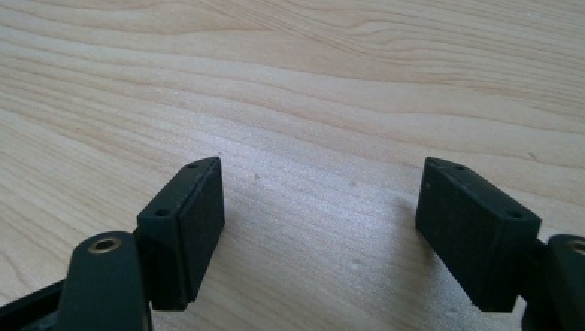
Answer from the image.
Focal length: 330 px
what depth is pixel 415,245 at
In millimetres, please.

130 millimetres, roughly.

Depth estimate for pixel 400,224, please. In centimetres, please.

13.4 centimetres or so.

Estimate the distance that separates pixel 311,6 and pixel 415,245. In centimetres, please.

It's about 15.3 centimetres.

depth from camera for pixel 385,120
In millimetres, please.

Its depth is about 159 millimetres.

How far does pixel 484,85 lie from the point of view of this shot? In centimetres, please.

It's 17.0 centimetres away.

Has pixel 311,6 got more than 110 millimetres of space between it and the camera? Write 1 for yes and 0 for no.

1

